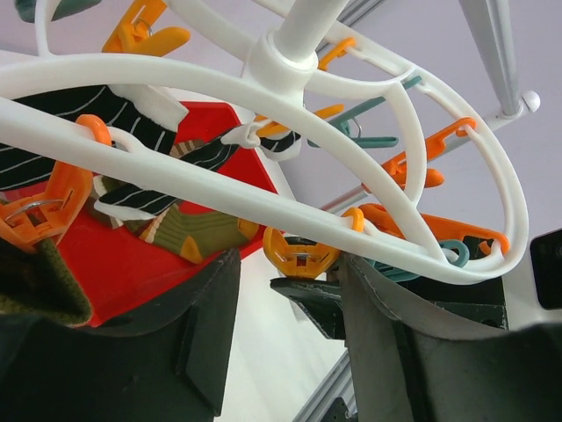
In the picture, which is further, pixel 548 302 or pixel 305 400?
pixel 305 400

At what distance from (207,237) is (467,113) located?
486mm

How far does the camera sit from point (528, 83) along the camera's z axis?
2.082 feet

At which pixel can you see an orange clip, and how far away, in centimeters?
(300, 254), 16.8 centimeters

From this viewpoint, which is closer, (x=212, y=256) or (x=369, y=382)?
(x=369, y=382)

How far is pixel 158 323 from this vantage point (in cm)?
6.8

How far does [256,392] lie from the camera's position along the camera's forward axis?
56.9 cm

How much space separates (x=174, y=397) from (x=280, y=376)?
611 mm

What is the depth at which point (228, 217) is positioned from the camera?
67.6cm

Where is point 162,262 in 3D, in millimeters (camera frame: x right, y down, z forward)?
(-192, 79, 530)

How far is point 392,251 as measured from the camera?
132mm

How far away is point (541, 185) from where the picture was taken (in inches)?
25.28

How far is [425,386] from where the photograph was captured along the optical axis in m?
0.06

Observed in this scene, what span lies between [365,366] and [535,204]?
0.72m

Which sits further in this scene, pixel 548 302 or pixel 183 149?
pixel 183 149

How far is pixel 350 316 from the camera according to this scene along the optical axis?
0.12 meters

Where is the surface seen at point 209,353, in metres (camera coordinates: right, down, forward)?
(-0.021, 0.040, 0.095)

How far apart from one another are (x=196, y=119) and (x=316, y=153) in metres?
0.34
